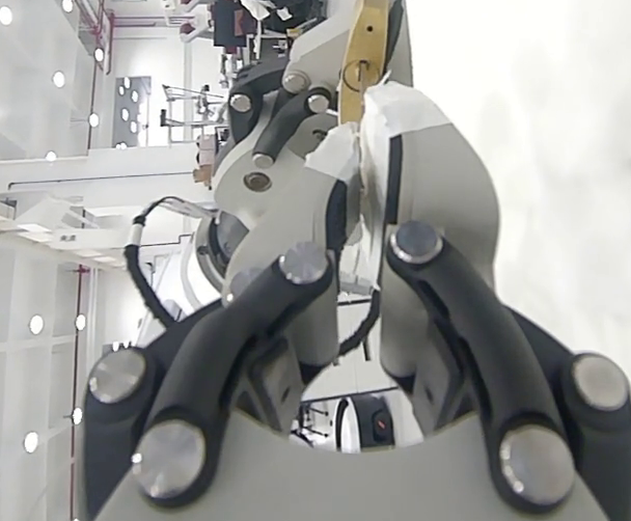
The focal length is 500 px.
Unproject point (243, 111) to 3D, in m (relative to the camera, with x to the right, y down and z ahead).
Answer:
(-0.034, -0.070, 0.229)

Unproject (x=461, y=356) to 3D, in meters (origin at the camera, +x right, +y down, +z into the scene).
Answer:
(0.025, 0.016, 0.090)

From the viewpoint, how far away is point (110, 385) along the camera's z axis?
88 mm

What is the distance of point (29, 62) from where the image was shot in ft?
18.05

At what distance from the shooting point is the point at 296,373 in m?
0.11

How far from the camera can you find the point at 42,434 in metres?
6.47

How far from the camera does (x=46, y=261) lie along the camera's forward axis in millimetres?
6392

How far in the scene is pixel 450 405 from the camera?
9.6cm

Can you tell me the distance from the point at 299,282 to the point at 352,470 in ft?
0.11

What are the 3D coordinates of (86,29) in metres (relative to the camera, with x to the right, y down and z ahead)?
(-3.073, -3.009, 6.147)

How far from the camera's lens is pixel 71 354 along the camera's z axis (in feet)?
22.83

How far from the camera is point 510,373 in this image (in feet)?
0.27

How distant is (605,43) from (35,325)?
7.11m

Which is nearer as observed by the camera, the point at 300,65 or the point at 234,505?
the point at 234,505

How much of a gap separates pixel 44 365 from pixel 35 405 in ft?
1.42

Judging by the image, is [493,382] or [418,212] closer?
[493,382]

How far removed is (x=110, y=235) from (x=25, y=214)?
1012mm

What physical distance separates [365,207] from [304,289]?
42mm

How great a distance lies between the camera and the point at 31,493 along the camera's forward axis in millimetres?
6228

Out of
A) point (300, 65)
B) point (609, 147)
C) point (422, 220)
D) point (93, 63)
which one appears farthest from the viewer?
point (93, 63)

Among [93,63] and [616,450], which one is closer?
[616,450]

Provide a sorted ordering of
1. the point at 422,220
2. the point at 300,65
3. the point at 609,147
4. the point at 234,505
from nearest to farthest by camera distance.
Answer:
the point at 234,505 < the point at 422,220 < the point at 300,65 < the point at 609,147

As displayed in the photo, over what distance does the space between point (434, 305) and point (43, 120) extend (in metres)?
6.76
